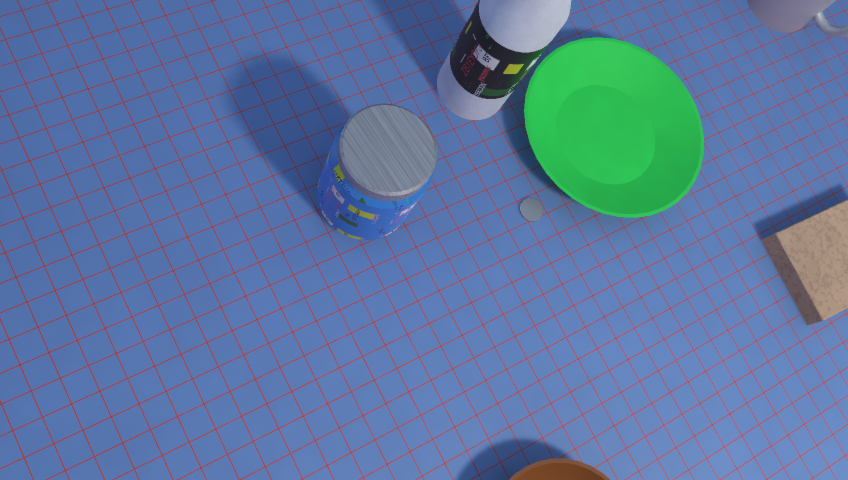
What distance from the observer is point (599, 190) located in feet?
2.32

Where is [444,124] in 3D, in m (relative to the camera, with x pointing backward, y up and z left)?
(-0.699, 0.095, -0.017)

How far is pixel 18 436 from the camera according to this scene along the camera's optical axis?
55.4cm

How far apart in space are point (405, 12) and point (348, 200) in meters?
0.22

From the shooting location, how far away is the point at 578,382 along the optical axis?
66.2cm

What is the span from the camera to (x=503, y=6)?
1.872 feet

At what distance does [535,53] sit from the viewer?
60.8cm

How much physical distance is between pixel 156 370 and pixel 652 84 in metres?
0.47

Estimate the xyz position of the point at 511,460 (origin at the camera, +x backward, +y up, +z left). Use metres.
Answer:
(-0.631, -0.164, -0.065)

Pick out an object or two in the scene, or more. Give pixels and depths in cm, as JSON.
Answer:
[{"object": "plate", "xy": [614, 127], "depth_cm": 73.4}, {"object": "coin", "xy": [531, 209], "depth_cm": 69.3}]

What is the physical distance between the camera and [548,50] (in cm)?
74.5

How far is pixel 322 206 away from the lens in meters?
0.64

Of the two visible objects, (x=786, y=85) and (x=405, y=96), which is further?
(x=786, y=85)

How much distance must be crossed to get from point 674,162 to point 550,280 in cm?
15.8

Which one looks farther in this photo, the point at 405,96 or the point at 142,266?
the point at 405,96

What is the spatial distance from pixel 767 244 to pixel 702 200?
67mm

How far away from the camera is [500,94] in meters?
0.67

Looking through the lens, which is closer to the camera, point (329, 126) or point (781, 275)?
point (329, 126)
